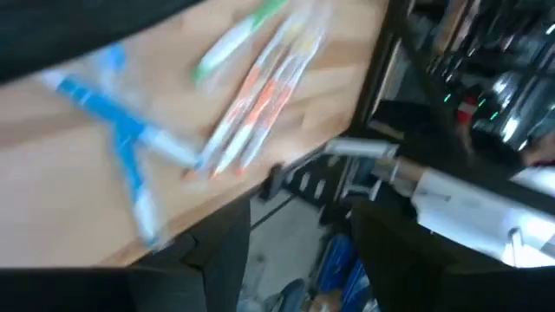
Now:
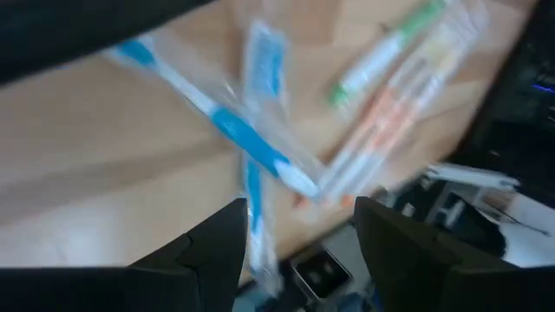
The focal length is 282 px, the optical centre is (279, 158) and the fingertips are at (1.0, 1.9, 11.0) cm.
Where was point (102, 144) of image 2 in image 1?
out of view
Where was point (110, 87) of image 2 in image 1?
out of view
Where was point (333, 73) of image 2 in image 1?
[194, 55]
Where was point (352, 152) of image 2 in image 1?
[231, 127]
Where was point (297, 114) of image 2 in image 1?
[160, 93]
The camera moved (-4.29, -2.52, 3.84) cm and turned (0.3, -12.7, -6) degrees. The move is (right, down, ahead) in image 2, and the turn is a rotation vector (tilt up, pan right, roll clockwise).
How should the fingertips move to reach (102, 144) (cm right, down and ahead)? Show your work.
In image 1: out of view, so can't triangulate
Depth by eye ≈ 10.4 cm
Right of the camera = (x - centre x) × depth / focal length = (102 - 279) × 10.4 / 282 = -6.5 cm
Down from the camera = (y - centre y) × depth / focal length = (144 - 158) × 10.4 / 282 = -0.5 cm
From the fingertips = (right, down, depth) - fingertips = (-6.5, -0.5, 10.4) - (1.0, 1.9, 11.0) = (-7.5, -2.4, -0.6) cm
Would closing now pinch that exact spot? no
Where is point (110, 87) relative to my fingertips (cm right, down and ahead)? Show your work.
In image 1: out of view, so can't triangulate
Depth by eye ≈ 9.6 cm
Right of the camera = (x - centre x) × depth / focal length = (110 - 279) × 9.6 / 282 = -5.8 cm
Down from the camera = (y - centre y) × depth / focal length = (87 - 158) × 9.6 / 282 = -2.4 cm
From the fingertips = (right, down, depth) - fingertips = (-5.8, -2.4, 9.6) - (1.0, 1.9, 11.0) = (-6.8, -4.3, -1.4) cm
Would closing now pinch that exact spot? no
